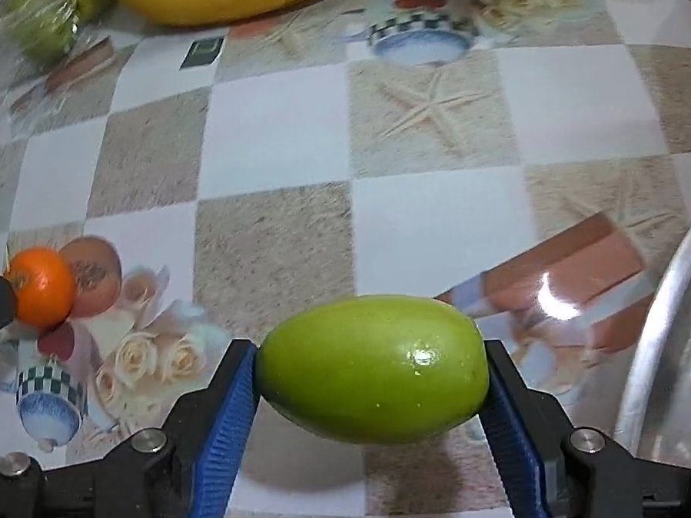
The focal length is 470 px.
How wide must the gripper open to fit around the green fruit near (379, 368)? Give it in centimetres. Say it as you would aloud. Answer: three centimetres
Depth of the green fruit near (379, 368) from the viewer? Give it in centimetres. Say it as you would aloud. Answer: ten centimetres
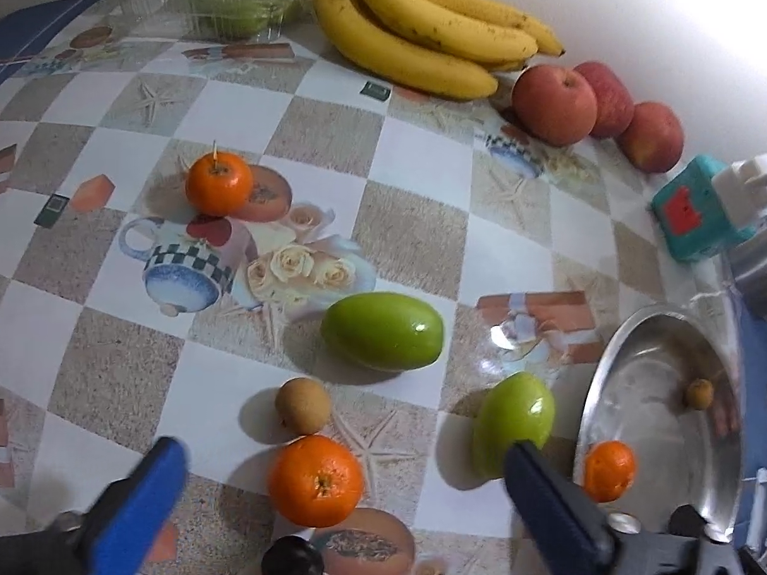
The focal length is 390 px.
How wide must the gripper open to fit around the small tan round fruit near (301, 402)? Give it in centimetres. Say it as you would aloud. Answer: two centimetres
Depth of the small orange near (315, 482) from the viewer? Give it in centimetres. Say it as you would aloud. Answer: fourteen centimetres
